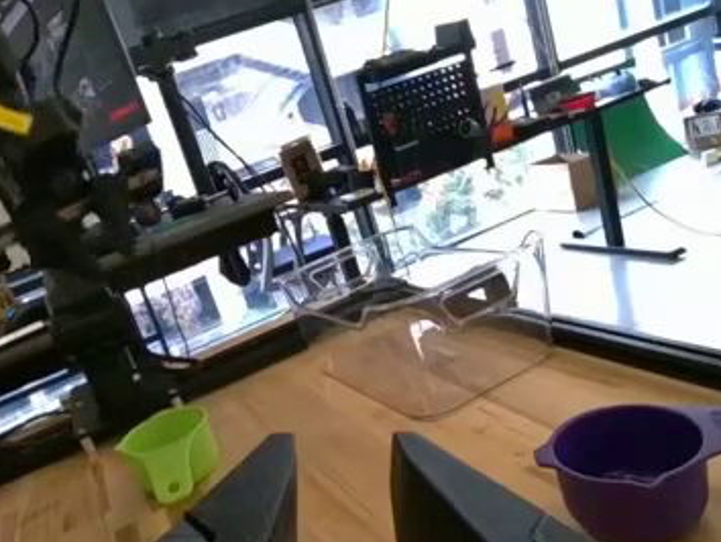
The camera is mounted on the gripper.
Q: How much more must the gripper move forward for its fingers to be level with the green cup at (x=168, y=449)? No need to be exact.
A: approximately 0.38 m
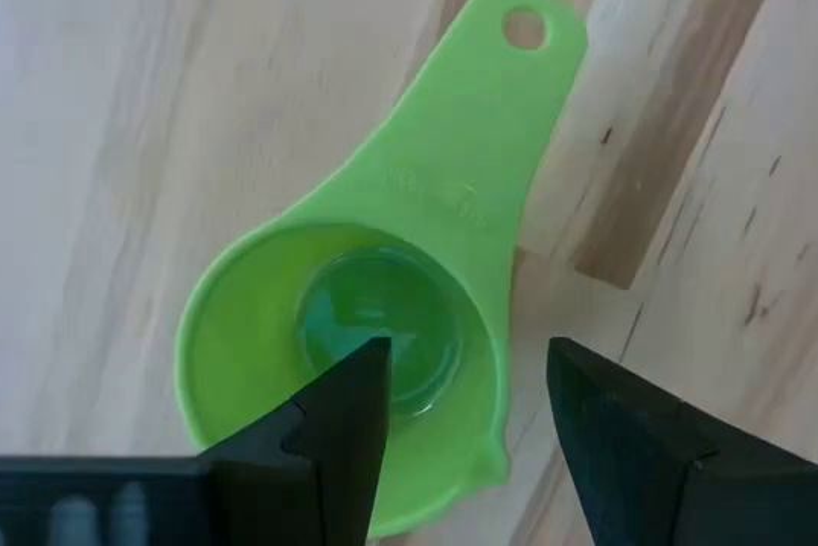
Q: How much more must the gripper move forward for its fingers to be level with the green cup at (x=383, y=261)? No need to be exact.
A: approximately 0.05 m
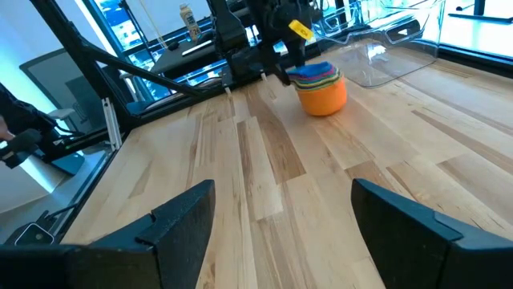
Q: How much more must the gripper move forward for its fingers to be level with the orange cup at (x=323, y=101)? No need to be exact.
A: approximately 0.34 m
